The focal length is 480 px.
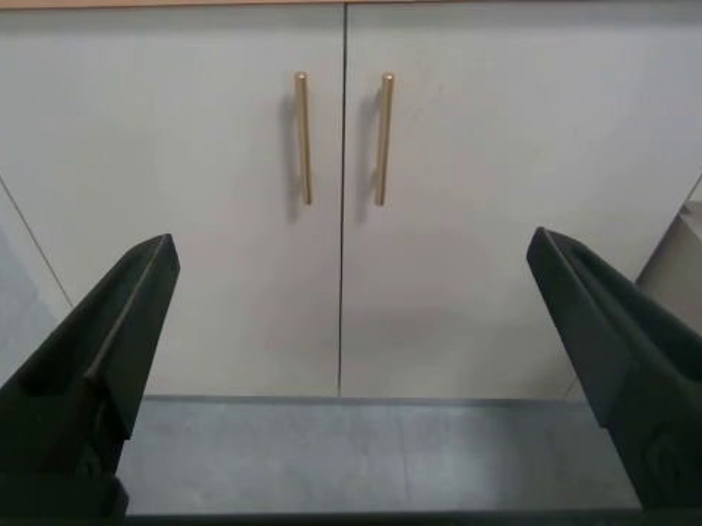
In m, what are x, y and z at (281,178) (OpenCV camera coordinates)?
(-0.078, -0.092, 0.520)

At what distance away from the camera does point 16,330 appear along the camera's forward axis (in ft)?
1.93

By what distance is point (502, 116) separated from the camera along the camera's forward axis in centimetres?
47.7

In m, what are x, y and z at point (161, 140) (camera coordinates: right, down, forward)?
(-0.198, -0.127, 0.483)

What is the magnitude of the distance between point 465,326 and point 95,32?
581mm

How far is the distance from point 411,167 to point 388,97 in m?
0.10

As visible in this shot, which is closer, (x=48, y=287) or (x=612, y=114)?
(x=612, y=114)

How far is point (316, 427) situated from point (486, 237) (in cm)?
51.7

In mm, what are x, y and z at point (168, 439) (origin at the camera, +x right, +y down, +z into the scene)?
(-342, 330, 862)

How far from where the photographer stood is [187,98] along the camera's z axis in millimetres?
452

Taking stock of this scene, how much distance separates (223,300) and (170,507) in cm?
40.6

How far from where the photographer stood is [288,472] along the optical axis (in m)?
0.84

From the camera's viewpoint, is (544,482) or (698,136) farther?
(544,482)

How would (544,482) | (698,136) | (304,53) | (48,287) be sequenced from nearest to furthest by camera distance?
(304,53), (698,136), (48,287), (544,482)

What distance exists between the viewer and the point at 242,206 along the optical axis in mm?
545

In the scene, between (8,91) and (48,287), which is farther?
(48,287)

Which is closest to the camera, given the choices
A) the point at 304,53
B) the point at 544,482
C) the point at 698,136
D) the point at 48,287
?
the point at 304,53

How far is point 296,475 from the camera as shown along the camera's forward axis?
834 millimetres

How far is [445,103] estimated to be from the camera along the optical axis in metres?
0.47

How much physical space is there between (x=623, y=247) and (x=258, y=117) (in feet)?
1.52

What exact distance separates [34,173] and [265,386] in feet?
1.58

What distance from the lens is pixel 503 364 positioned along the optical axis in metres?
0.78

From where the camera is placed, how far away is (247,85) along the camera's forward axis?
1.462 feet
